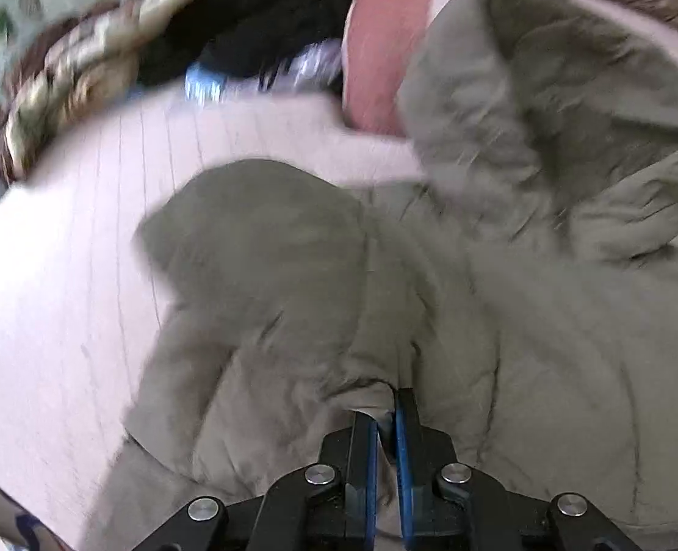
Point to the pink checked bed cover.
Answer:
[50, 271]

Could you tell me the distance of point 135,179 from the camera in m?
0.380

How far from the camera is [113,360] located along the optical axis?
0.813ft

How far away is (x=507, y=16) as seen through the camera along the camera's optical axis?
23.3 centimetres

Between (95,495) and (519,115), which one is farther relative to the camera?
(519,115)

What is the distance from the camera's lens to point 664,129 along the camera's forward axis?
22.7 centimetres

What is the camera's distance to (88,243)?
33.0 centimetres

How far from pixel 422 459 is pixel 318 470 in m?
0.026

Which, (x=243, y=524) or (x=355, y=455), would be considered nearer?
(x=243, y=524)

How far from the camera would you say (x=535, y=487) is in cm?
11.3

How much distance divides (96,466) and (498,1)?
46.0 cm

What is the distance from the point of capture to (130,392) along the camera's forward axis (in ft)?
0.759

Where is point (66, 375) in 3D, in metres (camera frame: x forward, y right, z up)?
(0.241, -0.227, -0.075)

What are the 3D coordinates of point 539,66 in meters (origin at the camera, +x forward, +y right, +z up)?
(0.262, 0.171, 0.191)

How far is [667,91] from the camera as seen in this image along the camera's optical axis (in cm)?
21.7

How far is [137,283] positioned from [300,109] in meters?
0.283

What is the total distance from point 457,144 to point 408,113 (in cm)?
5.1

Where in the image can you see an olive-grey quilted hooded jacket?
(600, 345)

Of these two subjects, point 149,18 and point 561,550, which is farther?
point 149,18
